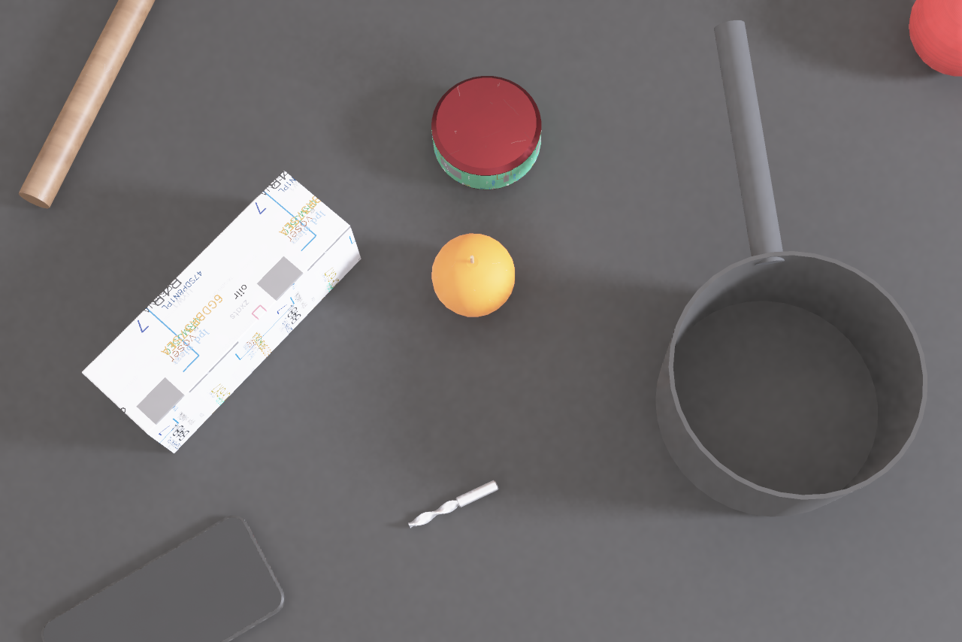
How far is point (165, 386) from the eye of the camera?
82.0 centimetres

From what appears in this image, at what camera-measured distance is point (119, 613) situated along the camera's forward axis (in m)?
0.834

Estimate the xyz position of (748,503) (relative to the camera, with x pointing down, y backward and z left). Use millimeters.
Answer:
(125, -817, -183)

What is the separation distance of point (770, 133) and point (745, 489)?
31.2cm

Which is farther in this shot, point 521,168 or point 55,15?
point 55,15

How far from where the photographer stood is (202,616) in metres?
0.832

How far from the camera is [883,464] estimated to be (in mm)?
782

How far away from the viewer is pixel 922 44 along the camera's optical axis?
36.21 inches

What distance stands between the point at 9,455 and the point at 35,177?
21.3 centimetres

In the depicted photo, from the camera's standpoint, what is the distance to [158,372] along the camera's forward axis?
0.823 m

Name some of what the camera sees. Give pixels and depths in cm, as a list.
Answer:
- pot [785, 355]: 88.4 cm

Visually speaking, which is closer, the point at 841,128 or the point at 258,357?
the point at 258,357

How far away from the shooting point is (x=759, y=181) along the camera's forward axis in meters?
0.819

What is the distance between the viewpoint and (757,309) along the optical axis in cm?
89.6

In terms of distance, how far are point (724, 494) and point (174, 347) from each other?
0.395 meters

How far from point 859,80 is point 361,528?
52.8 centimetres

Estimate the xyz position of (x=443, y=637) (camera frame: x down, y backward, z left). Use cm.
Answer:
(22.1, -83.3, 2.7)

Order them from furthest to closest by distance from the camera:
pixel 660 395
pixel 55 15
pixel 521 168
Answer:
pixel 55 15
pixel 521 168
pixel 660 395
